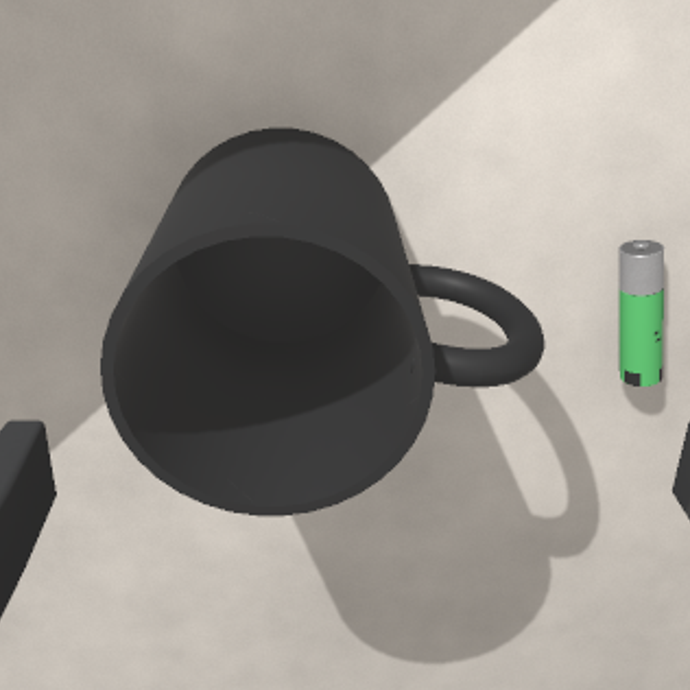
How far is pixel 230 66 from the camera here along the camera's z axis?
250 mm

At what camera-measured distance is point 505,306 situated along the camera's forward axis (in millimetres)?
241

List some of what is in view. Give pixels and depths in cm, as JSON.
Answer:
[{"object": "mug", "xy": [289, 332], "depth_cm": 28.8}, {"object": "battery", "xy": [640, 311], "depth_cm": 27.8}]

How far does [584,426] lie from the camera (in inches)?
12.40

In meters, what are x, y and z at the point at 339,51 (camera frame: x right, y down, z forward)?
(-0.002, -0.090, 0.249)

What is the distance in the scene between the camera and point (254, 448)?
0.756ft

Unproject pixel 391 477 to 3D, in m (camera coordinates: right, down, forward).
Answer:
(0.018, 0.051, 0.322)

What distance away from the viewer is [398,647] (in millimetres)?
363

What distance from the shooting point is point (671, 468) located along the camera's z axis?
32.5 cm

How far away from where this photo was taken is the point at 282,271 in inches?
10.93

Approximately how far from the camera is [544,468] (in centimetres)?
32.3
